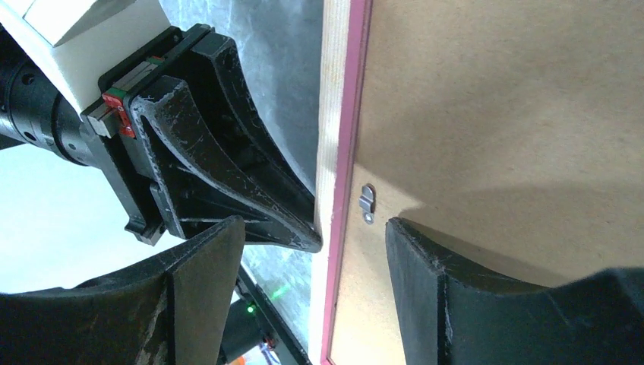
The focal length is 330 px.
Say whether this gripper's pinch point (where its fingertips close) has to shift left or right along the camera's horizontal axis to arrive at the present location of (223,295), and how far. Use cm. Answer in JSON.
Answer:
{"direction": "left", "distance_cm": 3.2}

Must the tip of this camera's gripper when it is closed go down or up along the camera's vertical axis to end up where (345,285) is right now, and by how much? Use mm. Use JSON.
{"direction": "down", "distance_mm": 48}

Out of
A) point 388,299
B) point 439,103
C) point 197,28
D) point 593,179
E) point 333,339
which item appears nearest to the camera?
point 593,179

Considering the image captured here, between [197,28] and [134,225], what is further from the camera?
[134,225]

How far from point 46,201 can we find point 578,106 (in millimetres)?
607

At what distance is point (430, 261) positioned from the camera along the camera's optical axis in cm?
9.0

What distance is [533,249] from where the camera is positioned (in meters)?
0.103

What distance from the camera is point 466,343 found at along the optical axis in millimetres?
64

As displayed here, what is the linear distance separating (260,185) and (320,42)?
0.079m

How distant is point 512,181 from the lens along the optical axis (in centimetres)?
10.1

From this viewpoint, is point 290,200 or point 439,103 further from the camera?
point 290,200

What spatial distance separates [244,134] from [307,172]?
0.061 metres

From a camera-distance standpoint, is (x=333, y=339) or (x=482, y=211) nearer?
(x=482, y=211)

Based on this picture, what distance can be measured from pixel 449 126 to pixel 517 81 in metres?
0.026

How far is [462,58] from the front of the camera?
0.329ft

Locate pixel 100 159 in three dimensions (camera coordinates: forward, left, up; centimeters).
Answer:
(14.1, 9.9, 0.9)

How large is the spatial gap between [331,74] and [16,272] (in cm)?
62.5

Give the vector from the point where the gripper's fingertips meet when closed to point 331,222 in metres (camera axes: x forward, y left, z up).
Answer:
(0.032, -0.008, -0.004)

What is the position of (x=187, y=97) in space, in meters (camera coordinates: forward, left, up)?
(0.134, 0.057, 0.034)

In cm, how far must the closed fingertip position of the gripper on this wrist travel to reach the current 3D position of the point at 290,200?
4.5

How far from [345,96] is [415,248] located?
0.071 meters

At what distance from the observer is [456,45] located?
0.101m

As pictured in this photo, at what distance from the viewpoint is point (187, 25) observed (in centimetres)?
30.3

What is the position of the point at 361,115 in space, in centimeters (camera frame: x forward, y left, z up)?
(14.5, -1.5, 2.9)

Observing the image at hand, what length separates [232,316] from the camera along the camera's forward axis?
40.8cm

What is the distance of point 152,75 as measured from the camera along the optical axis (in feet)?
0.429

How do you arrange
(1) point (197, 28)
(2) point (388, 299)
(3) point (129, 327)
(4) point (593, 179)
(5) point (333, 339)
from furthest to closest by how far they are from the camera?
1. (5) point (333, 339)
2. (2) point (388, 299)
3. (1) point (197, 28)
4. (4) point (593, 179)
5. (3) point (129, 327)
